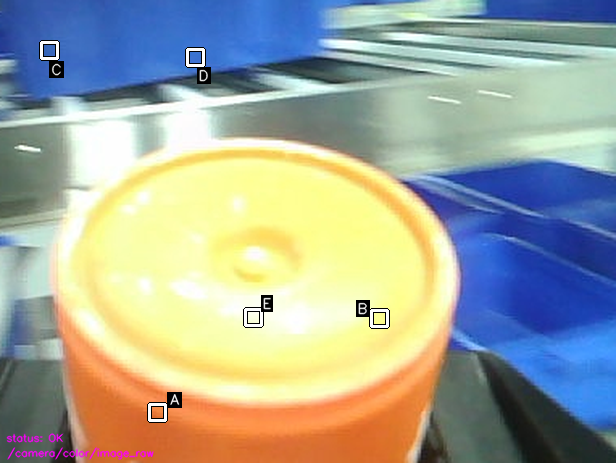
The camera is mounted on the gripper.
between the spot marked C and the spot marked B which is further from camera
The spot marked C is further.
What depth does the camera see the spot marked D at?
Its depth is about 1071 mm.
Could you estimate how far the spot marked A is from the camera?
Looks like 77 mm.
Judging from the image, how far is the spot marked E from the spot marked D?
About 1030 mm.
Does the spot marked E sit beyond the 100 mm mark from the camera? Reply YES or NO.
NO
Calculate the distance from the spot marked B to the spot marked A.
Best guess: 24 mm.
